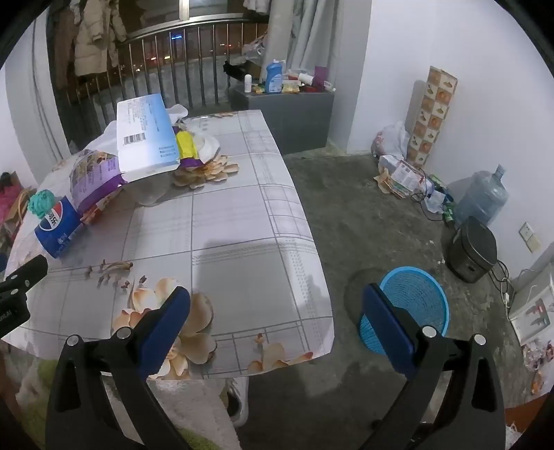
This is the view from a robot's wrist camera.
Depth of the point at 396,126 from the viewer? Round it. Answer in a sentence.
The image puts the point at 396,126 at a depth of 45 in.
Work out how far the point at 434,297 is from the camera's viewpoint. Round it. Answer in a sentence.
The distance from the camera to the point at 434,297 is 19 in.
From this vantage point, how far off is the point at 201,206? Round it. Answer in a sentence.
The distance from the camera to the point at 201,206 is 11 in.
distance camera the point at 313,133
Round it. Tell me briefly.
The depth of the point at 313,133 is 49 in.
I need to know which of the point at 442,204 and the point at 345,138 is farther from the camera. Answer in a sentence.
Of the point at 442,204 and the point at 345,138, the one sitting further away is the point at 345,138.
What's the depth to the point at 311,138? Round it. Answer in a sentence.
The estimated depth of the point at 311,138 from the camera is 50 in.
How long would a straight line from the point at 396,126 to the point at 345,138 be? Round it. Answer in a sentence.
Between the point at 396,126 and the point at 345,138, the distance is 15 in.
